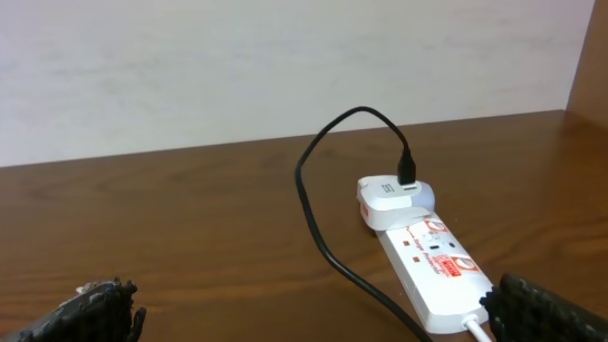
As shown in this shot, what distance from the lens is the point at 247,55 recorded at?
566mm

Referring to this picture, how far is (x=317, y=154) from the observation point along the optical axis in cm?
57.6

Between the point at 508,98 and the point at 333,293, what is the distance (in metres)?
0.543

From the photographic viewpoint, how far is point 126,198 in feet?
1.606

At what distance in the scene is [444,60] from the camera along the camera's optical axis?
613 millimetres

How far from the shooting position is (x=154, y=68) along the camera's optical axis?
555mm

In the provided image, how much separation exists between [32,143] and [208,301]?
468 mm

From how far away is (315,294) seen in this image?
0.323 metres

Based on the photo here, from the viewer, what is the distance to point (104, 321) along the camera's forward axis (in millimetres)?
81

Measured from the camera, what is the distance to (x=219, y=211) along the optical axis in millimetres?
449

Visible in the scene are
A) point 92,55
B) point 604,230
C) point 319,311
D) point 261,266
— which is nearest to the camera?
point 319,311

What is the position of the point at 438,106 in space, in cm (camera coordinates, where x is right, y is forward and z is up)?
(24.2, 65.2, 11.6)

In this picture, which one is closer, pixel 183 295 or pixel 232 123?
pixel 183 295

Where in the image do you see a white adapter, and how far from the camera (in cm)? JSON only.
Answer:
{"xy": [393, 196], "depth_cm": 35.2}

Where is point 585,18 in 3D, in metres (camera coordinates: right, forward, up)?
(0.472, 0.611, 0.257)

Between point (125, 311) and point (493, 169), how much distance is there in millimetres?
518

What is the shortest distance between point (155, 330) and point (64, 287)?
12.3 cm
